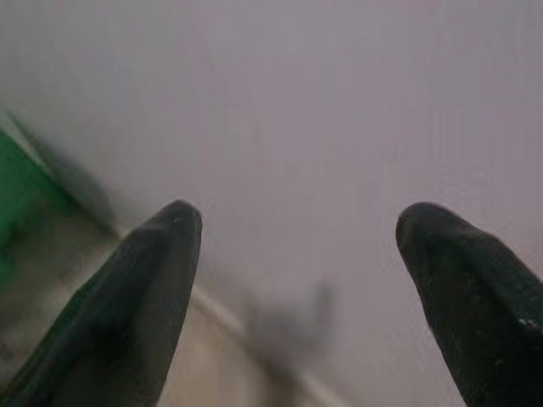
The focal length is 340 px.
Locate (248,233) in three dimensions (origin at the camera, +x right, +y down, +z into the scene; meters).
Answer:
(-0.023, 0.037, 0.370)

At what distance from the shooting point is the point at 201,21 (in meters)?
0.209

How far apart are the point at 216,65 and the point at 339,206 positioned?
124mm

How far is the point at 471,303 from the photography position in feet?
0.220

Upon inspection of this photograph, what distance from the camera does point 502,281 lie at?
6.4 cm

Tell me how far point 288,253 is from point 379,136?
0.186m

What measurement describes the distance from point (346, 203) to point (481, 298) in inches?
6.52

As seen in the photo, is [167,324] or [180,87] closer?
[167,324]

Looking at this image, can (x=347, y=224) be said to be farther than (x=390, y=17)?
Yes

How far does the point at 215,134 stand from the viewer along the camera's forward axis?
0.931 ft

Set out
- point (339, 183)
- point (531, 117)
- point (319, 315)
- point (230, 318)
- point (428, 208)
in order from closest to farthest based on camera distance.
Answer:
point (428, 208) → point (531, 117) → point (339, 183) → point (319, 315) → point (230, 318)

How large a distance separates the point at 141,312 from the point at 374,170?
0.529 feet

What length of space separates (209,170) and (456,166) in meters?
0.224

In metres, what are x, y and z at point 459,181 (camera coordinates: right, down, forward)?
(0.090, -0.008, 0.164)

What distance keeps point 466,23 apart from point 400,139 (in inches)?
2.31

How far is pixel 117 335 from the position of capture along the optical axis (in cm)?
5.6

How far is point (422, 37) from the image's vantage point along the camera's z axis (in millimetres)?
135

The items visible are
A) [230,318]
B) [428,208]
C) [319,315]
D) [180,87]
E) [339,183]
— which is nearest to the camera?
[428,208]

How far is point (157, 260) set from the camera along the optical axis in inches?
2.72

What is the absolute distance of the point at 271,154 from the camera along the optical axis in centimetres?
25.2

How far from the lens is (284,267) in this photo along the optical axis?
0.365 meters

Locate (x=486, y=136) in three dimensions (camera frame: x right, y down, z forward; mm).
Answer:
(90, -26, 142)

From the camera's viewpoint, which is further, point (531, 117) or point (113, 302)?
point (531, 117)
